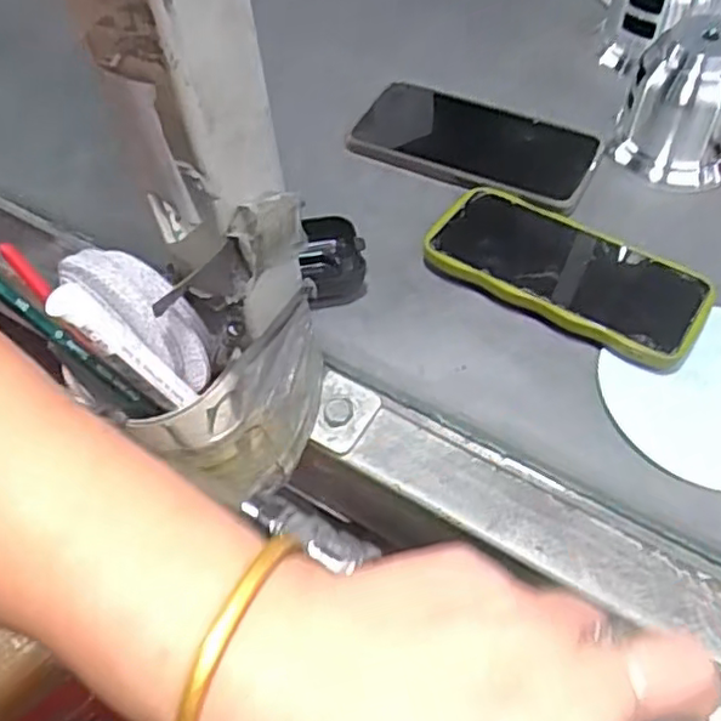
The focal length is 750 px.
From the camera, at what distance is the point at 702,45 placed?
459mm

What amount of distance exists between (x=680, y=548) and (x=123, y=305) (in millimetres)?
279

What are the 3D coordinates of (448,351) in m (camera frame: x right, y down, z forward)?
(0.050, -0.005, 0.425)

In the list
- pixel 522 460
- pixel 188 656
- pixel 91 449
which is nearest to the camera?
pixel 188 656

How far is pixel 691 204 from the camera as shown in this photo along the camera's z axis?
19.88 inches

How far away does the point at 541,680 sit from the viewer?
0.175 m

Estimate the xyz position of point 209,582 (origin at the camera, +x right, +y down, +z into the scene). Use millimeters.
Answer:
(-36, 53, 180)

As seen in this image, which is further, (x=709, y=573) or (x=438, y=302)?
(x=438, y=302)

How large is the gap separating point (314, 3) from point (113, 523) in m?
0.636

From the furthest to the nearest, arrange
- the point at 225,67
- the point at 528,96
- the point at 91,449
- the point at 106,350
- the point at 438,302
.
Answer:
the point at 528,96 → the point at 438,302 → the point at 106,350 → the point at 225,67 → the point at 91,449

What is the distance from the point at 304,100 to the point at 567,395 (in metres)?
0.382

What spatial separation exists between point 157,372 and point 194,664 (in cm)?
16.3

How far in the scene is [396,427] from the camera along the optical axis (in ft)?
1.303

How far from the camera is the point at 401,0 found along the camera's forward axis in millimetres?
700

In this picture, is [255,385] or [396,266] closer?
[255,385]

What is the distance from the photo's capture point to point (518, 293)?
426 millimetres

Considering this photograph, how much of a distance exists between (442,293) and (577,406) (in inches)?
4.12

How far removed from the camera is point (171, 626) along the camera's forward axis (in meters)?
0.172

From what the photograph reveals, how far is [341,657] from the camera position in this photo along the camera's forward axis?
176mm

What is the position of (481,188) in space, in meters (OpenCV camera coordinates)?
(0.078, -0.112, 0.486)

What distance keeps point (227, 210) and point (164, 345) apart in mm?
77

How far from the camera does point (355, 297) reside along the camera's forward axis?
17.81 inches

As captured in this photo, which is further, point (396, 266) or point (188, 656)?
point (396, 266)
